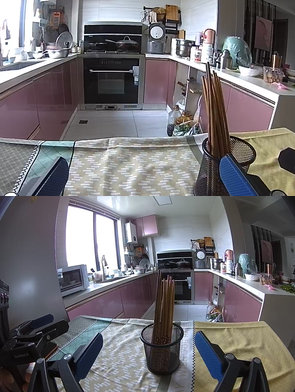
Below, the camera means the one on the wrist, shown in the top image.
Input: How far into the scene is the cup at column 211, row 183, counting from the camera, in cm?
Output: About 25.5cm
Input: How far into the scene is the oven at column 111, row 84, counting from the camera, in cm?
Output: About 250.4cm
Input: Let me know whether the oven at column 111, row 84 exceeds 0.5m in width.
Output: Yes
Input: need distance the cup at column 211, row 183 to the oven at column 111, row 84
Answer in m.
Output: About 2.346m
